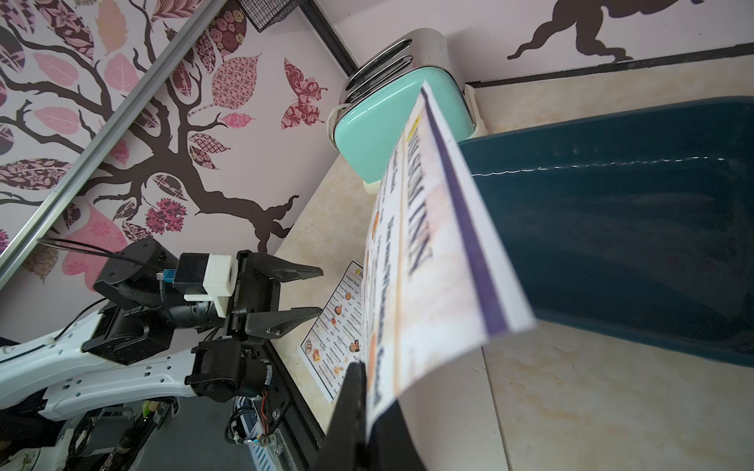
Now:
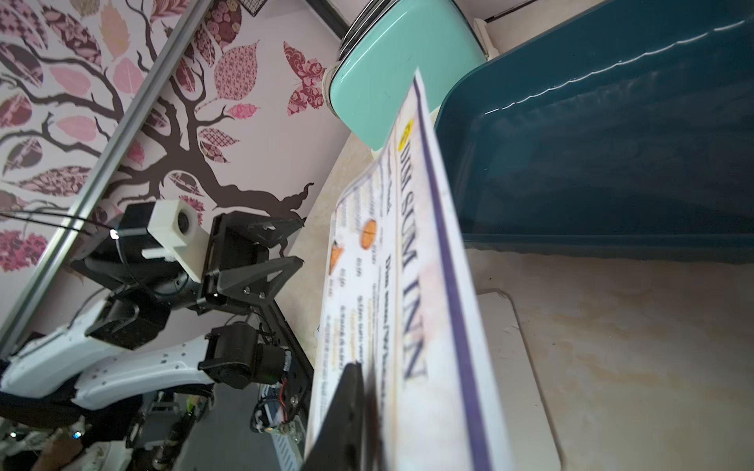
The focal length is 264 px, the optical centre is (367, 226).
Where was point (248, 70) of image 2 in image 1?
[247, 81]
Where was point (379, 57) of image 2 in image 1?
[386, 113]
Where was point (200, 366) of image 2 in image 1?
[188, 381]
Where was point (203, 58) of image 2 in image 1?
[202, 63]
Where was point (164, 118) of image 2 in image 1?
[155, 119]
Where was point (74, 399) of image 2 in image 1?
[42, 411]
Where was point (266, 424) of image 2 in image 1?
[243, 435]
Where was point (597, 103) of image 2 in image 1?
[556, 192]
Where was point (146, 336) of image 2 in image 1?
[147, 354]
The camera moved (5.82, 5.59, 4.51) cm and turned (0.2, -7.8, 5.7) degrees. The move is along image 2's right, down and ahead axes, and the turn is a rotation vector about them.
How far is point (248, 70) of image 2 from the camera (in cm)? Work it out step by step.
Match in image 1: (247, 81)
Lens distortion: small, but non-square pixels can throw off triangulation
Depth by eye ≈ 69.8 cm
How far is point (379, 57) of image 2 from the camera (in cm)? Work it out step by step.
Match in image 1: (386, 113)
Lens distortion: small, but non-square pixels can throw off triangulation
Depth by eye ≈ 41.2 cm
